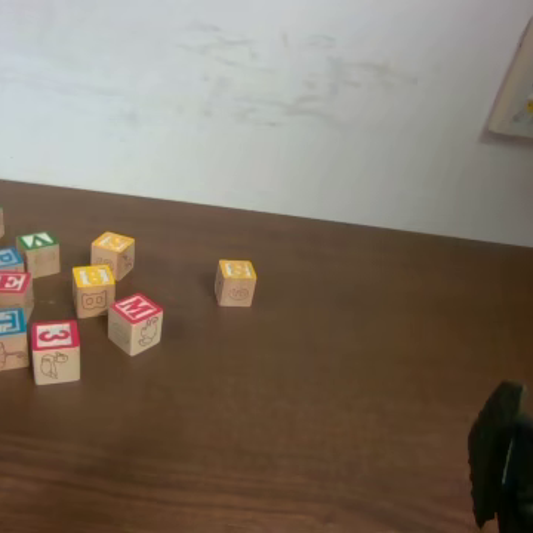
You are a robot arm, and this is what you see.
Operator: Of the red-faced cube seen at column 54, row 341 and the yellow-faced cube seen at column 113, row 246, which sits deeper in the scene?
Robot: The yellow-faced cube.
Operator: How wide does the red-faced cube seen at column 54, row 341 measure?
Robot: About 2.9 centimetres.
Operator: Measure the straight-line distance from the red-faced cube seen at column 54, row 341 to the yellow-faced cube seen at column 113, row 246.
Robot: About 13.8 centimetres.
